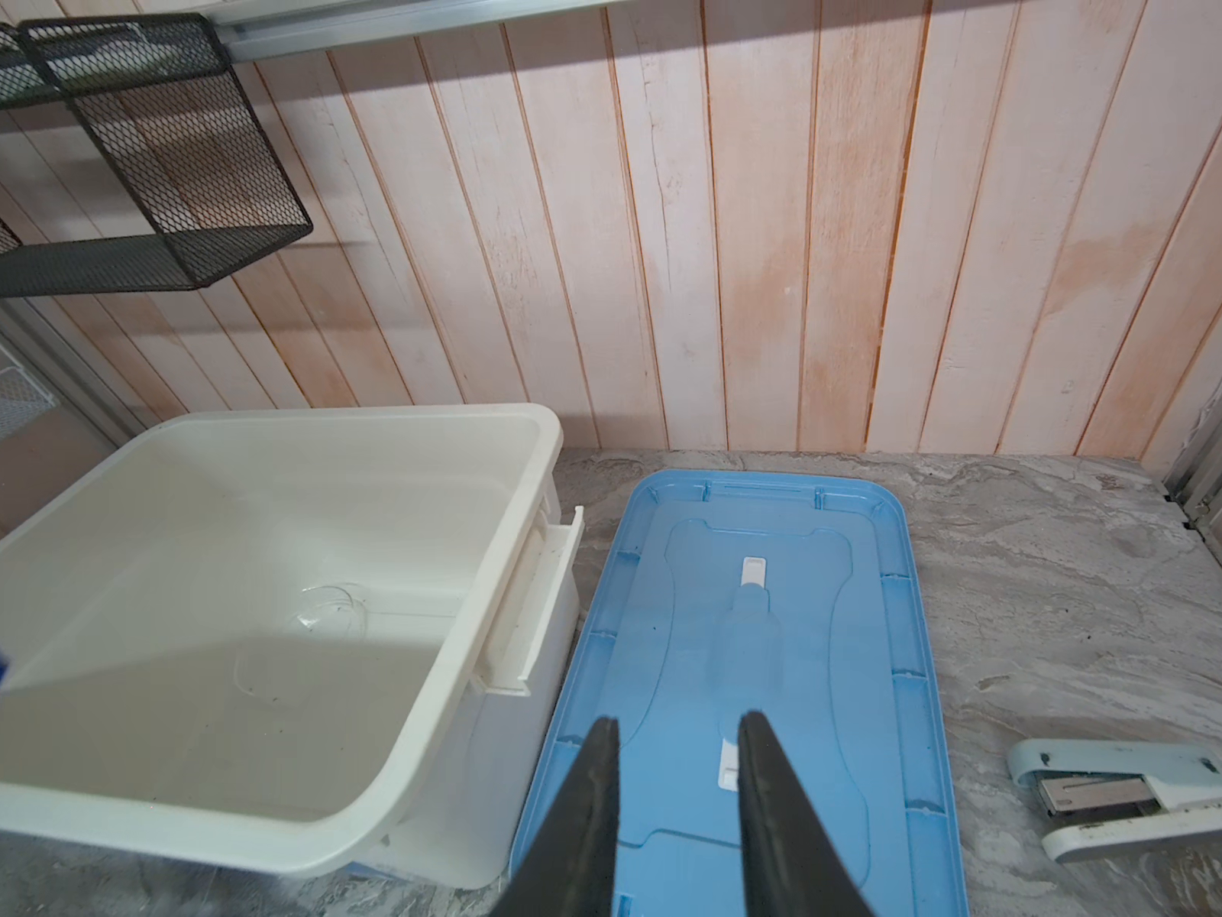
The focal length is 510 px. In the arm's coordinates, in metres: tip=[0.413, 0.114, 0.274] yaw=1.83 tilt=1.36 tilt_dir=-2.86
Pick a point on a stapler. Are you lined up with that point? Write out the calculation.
Stapler: at (1133, 794)
Spot straight below the gripper: below the image
Gap right in the image ~ 0.218 m
Gap up in the image ~ 0.060 m
Image right, in the arm's axes = (cos(yaw), sin(yaw)) = (cos(1.83), sin(1.83)) = (-0.256, 0.967)
Image up, in the arm's axes = (-sin(yaw), cos(yaw)) = (-0.967, -0.256)
Move = gap right * image right + gap up * image up = 0.218 * (-0.256, 0.967) + 0.060 * (-0.967, -0.256) = (-0.114, 0.195) m
New position = tip + move = (0.413, 0.114) + (-0.114, 0.195) = (0.299, 0.309) m
Distance to move = sqrt((-0.114)**2 + 0.195**2) = 0.226 m
Lined up (within 0.02 m)? 0.226 >= 0.02, so no
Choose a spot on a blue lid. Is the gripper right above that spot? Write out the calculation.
Blue lid: at (699, 647)
Spot straight below the gripper: below the image
Gap right in the image ~ -0.012 m
Gap up in the image ~ 0.168 m
Image right, in the arm's axes = (cos(yaw), sin(yaw)) = (cos(1.83), sin(1.83)) = (-0.256, 0.967)
Image up, in the arm's axes = (-sin(yaw), cos(yaw)) = (-0.967, -0.256)
Move = gap right * image right + gap up * image up = -0.012 * (-0.256, 0.967) + 0.168 * (-0.967, -0.256) = (-0.159, -0.055) m
New position = tip + move = (0.413, 0.114) + (-0.159, -0.055) = (0.254, 0.059) m
Distance to move = sqrt((-0.159)**2 + (-0.055)**2) = 0.168 m
Lined up (within 0.02 m)? 0.168 >= 0.02, so no
